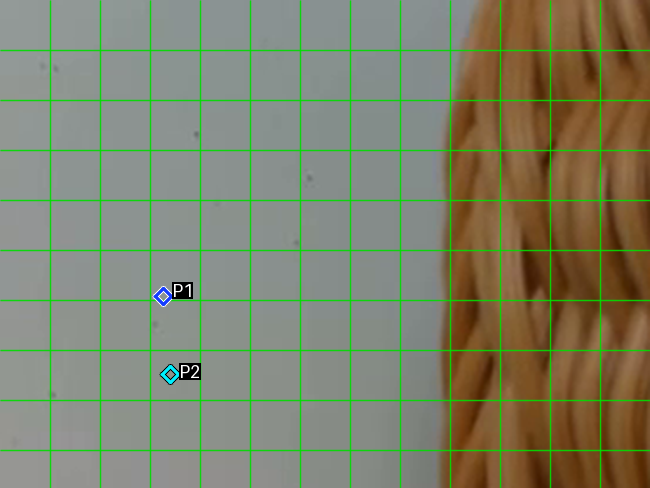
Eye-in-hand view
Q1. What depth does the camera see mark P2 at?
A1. Mark P2 lies at roughly 262 millimeters from the camera.

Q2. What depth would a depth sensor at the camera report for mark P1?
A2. Seen from the camera, mark P1 lies at a depth of 265 millimeters.

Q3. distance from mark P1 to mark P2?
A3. The direct distance between mark P1 and mark P2 works out to 15 millimeters.

